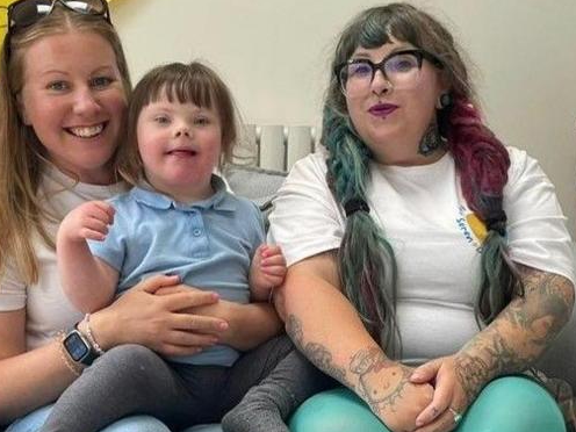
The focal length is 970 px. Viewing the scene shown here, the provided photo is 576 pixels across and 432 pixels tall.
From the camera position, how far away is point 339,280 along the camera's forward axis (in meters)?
1.41

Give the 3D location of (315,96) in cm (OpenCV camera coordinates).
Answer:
(7, -31, 249)

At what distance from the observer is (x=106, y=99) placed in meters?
1.51

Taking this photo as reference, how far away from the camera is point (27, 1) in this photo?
1.55 meters

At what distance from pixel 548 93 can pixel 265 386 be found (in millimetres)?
1497

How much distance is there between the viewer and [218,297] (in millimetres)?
1424

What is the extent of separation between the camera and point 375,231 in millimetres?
1409

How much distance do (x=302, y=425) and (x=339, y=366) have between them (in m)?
0.09

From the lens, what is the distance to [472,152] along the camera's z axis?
1.48 metres

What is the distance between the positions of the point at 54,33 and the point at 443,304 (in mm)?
732

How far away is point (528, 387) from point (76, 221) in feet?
2.08

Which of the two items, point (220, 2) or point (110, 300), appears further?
point (220, 2)

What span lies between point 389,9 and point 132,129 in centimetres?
44

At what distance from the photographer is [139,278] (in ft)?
4.69

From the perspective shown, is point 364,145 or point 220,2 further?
point 220,2

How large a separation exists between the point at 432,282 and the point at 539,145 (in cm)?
125

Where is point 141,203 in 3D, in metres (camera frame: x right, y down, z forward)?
(-0.22, -0.02, 1.47)

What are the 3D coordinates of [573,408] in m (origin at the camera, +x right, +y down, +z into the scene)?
(0.39, 0.26, 1.33)

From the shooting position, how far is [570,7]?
2508mm

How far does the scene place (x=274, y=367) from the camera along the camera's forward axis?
140cm
